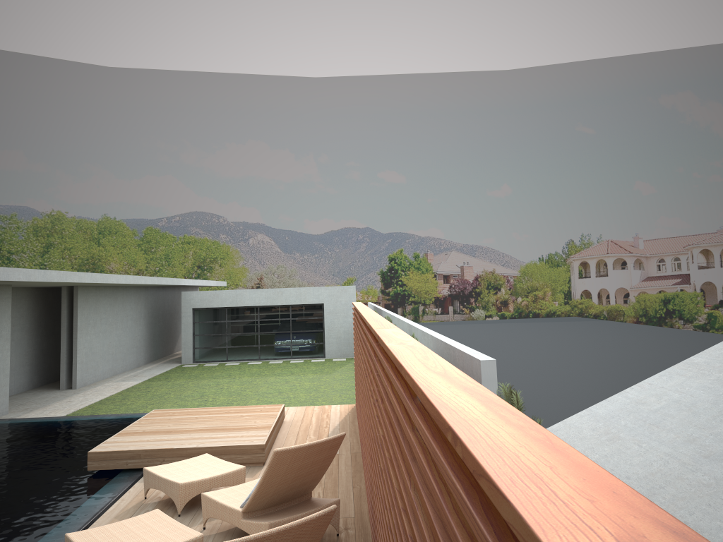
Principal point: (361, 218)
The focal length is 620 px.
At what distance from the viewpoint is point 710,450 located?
7801 millimetres

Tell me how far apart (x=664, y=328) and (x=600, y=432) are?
3283 centimetres

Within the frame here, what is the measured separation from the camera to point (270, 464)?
4.61m

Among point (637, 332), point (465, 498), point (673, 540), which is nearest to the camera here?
point (673, 540)

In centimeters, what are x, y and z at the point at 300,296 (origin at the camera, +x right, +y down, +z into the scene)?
(-240, 306, 2447)

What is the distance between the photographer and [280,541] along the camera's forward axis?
10.3ft

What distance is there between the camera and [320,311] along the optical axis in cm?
2458

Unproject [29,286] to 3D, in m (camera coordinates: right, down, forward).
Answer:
(-9.46, 1.94, 17.76)

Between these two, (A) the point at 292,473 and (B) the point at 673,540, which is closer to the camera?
(B) the point at 673,540

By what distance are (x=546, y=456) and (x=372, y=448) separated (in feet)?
12.1

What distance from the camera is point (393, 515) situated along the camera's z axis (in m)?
2.54

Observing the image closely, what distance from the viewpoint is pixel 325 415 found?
9.86m

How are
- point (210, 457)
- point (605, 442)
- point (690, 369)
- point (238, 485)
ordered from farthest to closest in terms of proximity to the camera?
point (690, 369) → point (605, 442) → point (210, 457) → point (238, 485)

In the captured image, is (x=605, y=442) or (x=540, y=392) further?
(x=540, y=392)

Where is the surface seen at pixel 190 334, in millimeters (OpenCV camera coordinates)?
(-6609, 4479, 24185)

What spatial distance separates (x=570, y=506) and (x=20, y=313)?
2010cm

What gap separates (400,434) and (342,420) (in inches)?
304

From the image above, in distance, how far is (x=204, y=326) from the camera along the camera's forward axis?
2437 centimetres

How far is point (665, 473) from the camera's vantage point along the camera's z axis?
25.4 ft

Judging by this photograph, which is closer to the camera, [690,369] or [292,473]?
[292,473]

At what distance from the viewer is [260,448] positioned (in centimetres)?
713

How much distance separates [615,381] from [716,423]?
457 inches

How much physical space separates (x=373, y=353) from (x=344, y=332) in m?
20.8
